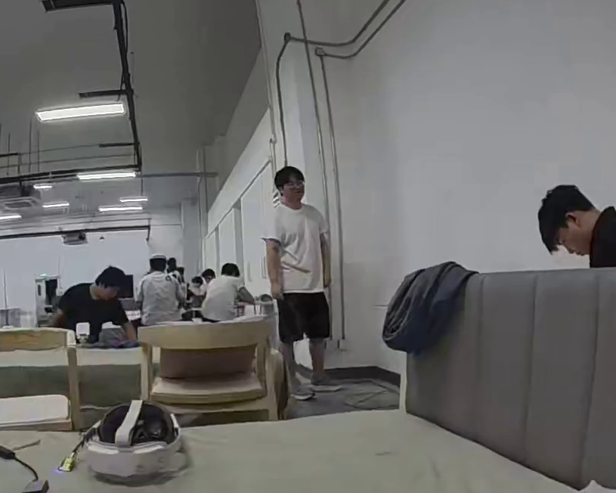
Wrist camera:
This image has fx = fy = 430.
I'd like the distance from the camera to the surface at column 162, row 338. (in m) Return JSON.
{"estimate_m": 1.50}
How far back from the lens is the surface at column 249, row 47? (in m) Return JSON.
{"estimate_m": 6.68}
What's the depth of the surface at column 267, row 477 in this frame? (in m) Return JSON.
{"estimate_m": 0.71}
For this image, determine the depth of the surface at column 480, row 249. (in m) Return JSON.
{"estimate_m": 2.84}
